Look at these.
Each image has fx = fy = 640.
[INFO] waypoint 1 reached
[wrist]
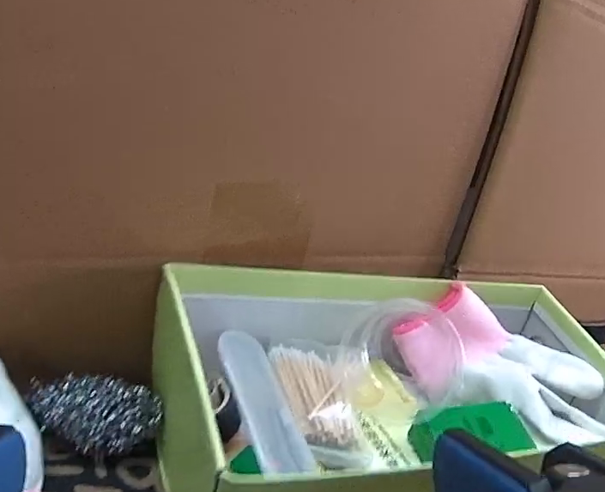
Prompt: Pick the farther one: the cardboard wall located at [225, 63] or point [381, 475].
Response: the cardboard wall located at [225, 63]

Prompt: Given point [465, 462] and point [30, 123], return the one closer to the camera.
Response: point [465, 462]

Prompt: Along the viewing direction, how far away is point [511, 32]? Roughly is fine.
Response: 405 millimeters

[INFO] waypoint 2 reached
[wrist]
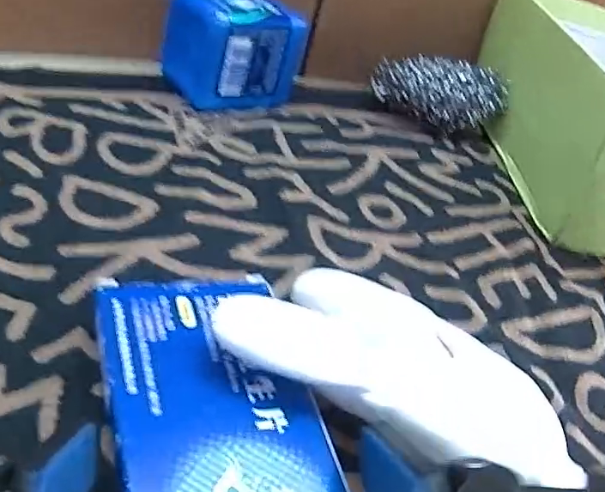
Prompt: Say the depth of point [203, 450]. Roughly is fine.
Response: 154 millimeters

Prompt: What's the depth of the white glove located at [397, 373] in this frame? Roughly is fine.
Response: 167 millimeters

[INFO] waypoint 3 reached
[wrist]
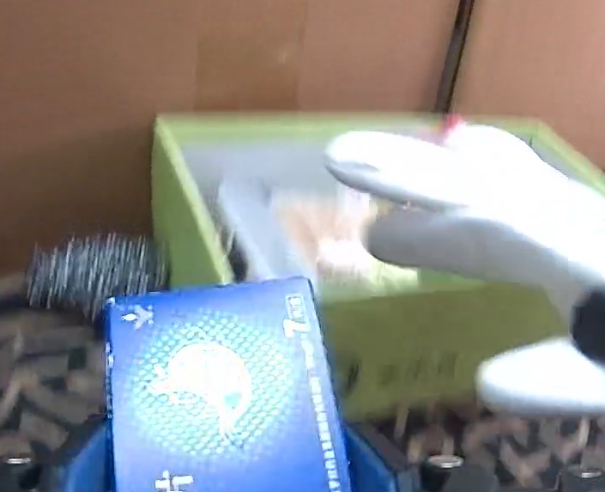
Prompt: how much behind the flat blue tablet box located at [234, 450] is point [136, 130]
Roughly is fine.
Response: 223 millimeters

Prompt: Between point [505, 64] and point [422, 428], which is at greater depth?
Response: point [505, 64]

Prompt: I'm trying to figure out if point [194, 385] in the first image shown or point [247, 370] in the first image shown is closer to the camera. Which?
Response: point [194, 385] in the first image shown

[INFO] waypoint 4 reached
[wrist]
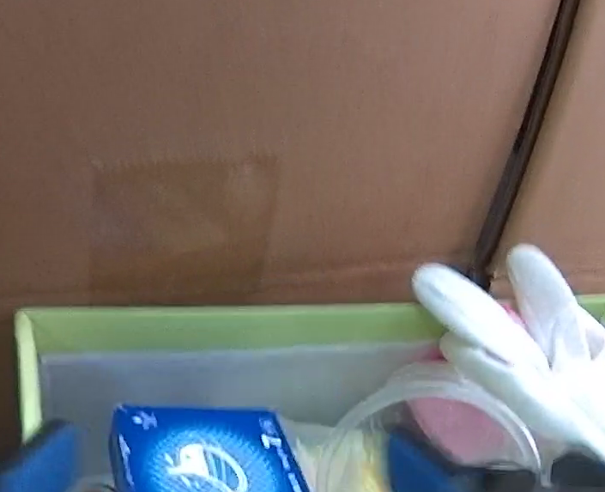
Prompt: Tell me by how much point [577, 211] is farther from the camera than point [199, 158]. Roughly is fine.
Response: 120 millimeters

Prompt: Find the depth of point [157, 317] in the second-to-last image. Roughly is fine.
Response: 153 millimeters

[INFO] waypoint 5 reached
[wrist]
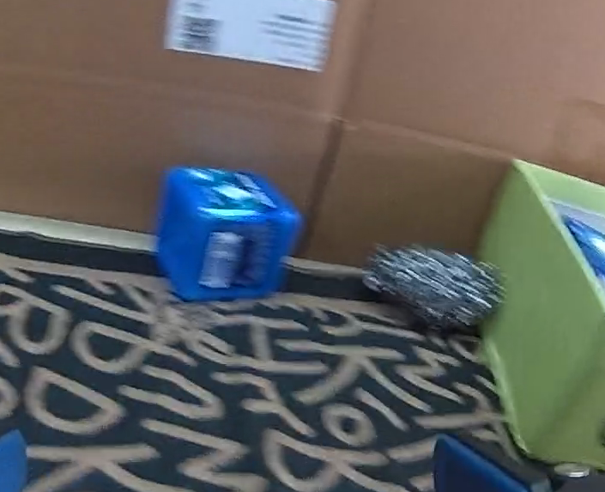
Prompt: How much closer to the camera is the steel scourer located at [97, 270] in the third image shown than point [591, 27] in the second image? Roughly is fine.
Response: 62 millimeters

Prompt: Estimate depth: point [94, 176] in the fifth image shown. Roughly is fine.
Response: 358 millimeters

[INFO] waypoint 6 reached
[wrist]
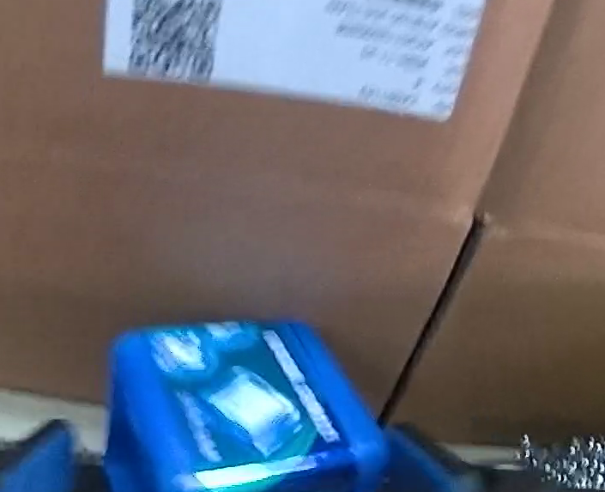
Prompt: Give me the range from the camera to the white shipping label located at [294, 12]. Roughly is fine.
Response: 131 millimeters

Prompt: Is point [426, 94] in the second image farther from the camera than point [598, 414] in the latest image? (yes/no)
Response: yes

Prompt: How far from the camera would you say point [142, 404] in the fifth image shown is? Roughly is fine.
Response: 260 millimeters

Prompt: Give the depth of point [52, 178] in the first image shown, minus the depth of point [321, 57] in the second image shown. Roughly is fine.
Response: -83 millimeters

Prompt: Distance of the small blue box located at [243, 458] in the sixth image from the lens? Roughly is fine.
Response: 136 millimeters

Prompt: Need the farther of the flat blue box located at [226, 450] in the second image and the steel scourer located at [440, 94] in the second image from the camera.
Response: the steel scourer

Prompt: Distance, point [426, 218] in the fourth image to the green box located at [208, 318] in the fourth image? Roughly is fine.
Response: 118 millimeters

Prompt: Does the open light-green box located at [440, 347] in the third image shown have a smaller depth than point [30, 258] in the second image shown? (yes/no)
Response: no

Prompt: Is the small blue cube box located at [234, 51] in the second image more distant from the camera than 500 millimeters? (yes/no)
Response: no

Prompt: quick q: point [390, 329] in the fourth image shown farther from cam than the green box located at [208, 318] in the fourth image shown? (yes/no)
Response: yes

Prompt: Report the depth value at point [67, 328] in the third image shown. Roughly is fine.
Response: 333 millimeters

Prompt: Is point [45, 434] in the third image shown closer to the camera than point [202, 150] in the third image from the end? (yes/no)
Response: no

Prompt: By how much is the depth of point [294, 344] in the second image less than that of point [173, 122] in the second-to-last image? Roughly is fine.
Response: 181 millimeters

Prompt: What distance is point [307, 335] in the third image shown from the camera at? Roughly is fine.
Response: 152 millimeters

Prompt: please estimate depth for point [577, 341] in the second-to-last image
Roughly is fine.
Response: 279 millimeters

